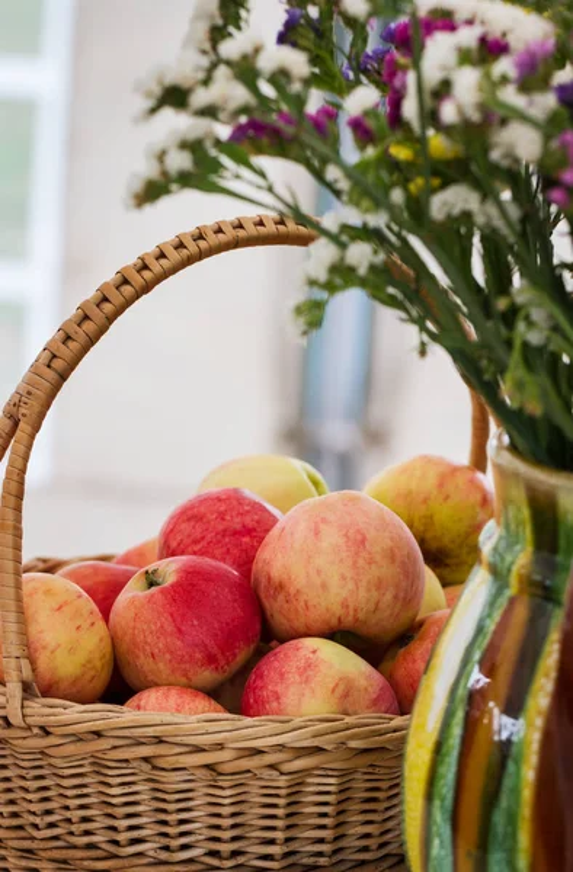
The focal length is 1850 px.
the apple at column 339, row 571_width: 7.6 centimeters
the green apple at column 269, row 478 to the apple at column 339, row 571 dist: 14.7 centimeters
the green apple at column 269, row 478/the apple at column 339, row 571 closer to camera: the apple
